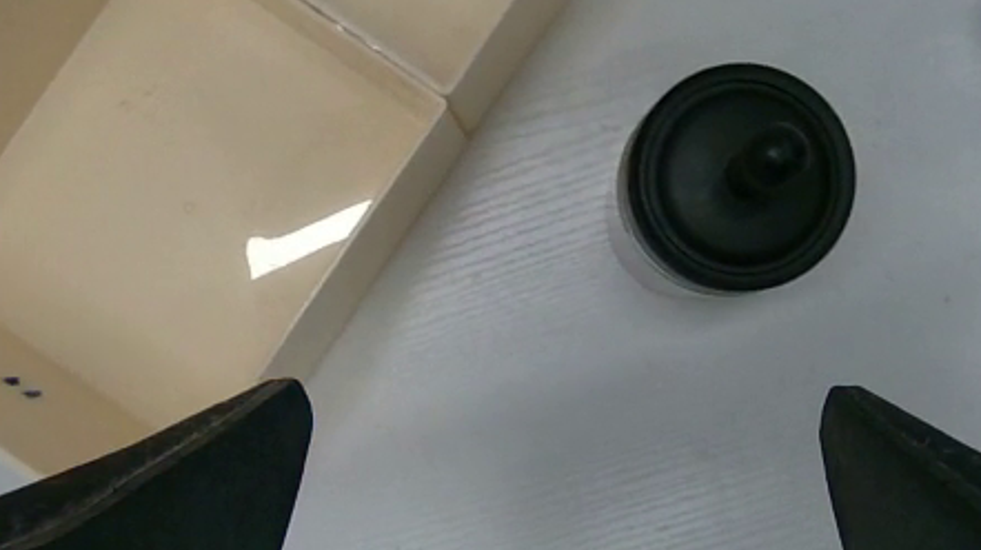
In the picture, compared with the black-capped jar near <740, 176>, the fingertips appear lower.
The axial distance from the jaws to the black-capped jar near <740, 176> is 77 mm.
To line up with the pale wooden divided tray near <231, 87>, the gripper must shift left.
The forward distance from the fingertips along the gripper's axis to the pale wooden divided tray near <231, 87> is 190 mm.
